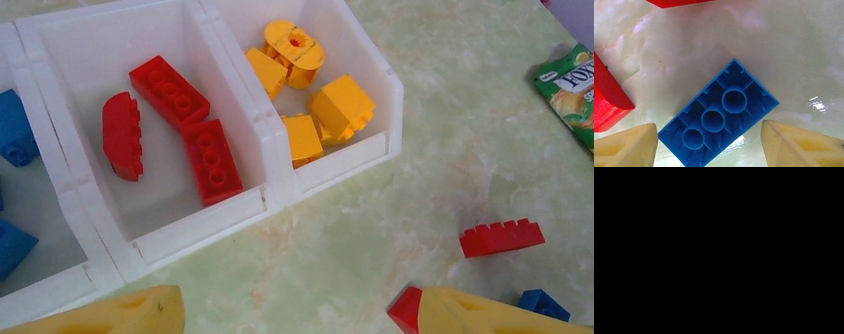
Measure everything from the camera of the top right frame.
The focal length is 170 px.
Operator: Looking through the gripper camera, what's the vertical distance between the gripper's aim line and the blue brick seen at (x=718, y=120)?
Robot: The blue brick seen at (x=718, y=120) is 0.5 cm up.
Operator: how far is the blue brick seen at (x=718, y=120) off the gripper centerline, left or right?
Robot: Estimate: 0.5 cm to the right.
